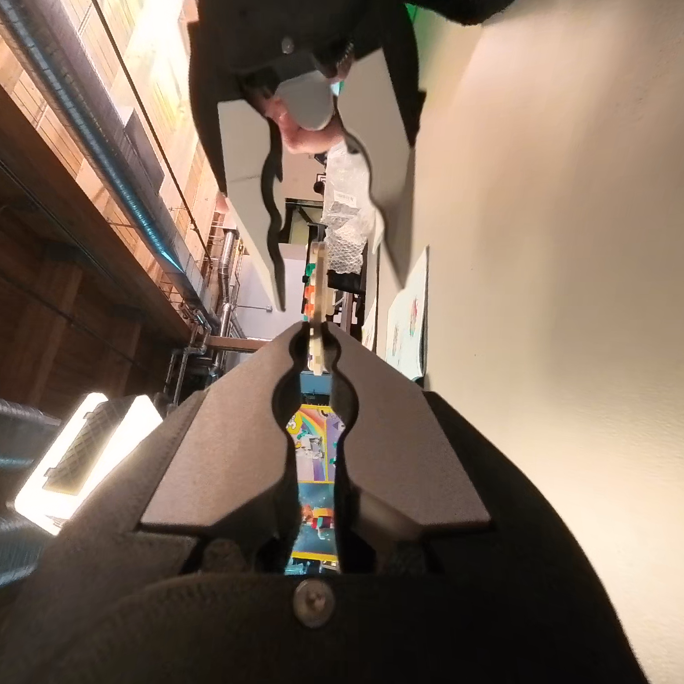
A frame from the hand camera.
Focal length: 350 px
(1) closest to cam between the spot at pixel <219, 66> and the spot at pixel <6, 345>? Return JSON.
Solution: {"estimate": "spot at pixel <219, 66>"}
(2) Determine whether the spot at pixel <657, 308> is positioned farther from the camera than the spot at pixel <439, 335>. Return JSON.
Solution: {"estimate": false}
(3) Ranking the spot at pixel <156, 215> and the spot at pixel <485, 102> by distance from the camera, which comes out farther? Return JSON.
Solution: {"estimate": "spot at pixel <156, 215>"}
(4) So how far away from us is the spot at pixel <612, 529> in this picture (mm)? Return JSON.
Solution: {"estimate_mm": 110}
(5) Distance from the spot at pixel <219, 66> to the spot at pixel <657, 308> (mm)? Return JSON.
Solution: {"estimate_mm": 193}
(6) Please give distance of the spot at pixel <156, 215> from the spot at pixel <6, 345>. In mm, please. Return JSON.
Solution: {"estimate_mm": 1758}
